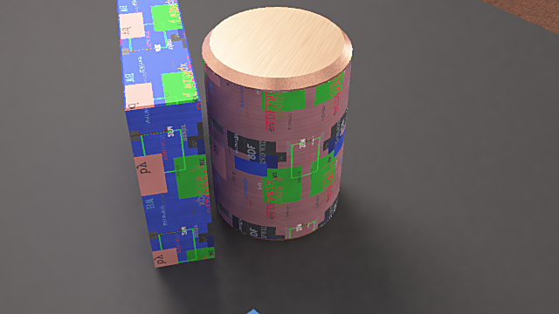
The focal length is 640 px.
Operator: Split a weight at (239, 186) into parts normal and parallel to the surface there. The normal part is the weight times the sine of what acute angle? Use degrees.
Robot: 0
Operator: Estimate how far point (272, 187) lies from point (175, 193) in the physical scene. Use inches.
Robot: 2.0
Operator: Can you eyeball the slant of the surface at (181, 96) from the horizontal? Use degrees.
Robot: 1
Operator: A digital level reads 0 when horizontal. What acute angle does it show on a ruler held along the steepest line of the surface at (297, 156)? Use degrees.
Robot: 90
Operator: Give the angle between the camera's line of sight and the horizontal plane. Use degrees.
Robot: 41
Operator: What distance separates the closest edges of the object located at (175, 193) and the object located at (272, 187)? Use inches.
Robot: 0.2
